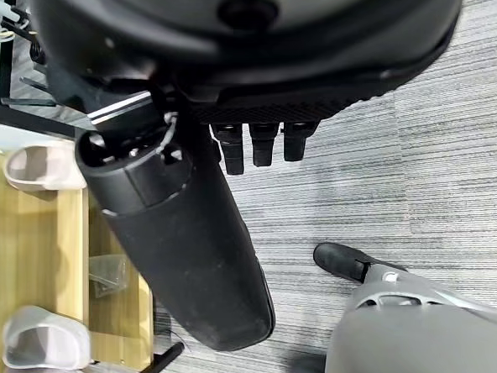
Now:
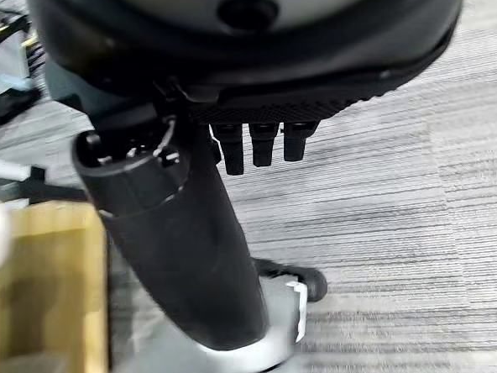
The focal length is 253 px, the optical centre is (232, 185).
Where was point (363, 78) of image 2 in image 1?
on the gripper
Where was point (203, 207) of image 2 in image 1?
on the gripper
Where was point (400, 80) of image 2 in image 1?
on the gripper
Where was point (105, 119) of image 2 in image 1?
on the gripper
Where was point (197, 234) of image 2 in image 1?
on the gripper
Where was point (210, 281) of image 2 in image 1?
on the gripper
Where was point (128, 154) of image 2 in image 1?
on the gripper
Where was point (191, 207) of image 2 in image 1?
on the gripper
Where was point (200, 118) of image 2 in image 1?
on the gripper
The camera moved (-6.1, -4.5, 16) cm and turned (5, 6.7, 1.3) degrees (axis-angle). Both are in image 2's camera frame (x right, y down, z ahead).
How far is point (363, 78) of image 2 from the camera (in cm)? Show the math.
Match in image 1: it moves with the camera, so can't triangulate
Depth ≈ 4.9 cm
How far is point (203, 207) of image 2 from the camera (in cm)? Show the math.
Match in image 1: it moves with the camera, so can't triangulate
Depth ≈ 7.0 cm
